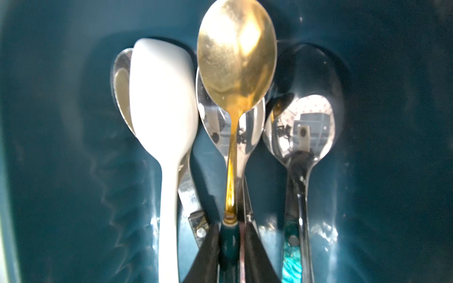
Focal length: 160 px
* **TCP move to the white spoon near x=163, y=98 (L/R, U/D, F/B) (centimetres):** left: 3.5; up: 6.9; forward: 2.5
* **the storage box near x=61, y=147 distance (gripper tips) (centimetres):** 9.2
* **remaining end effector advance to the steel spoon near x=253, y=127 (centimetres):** 2.0
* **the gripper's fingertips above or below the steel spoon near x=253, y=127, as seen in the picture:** below
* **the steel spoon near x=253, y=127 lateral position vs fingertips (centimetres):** right: 1.5
